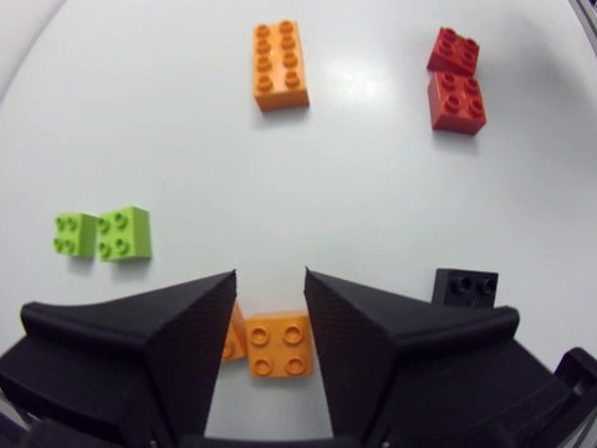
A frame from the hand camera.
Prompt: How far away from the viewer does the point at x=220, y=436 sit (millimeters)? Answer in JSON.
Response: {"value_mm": 140}

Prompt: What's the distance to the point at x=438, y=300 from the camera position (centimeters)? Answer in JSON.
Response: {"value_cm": 12.7}

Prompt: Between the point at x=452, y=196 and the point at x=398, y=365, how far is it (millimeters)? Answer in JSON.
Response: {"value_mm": 135}

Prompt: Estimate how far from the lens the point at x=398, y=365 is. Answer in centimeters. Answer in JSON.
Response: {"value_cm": 3.8}

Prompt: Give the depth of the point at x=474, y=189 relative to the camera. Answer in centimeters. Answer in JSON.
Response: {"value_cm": 14.4}

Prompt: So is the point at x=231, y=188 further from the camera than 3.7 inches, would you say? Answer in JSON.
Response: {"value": true}

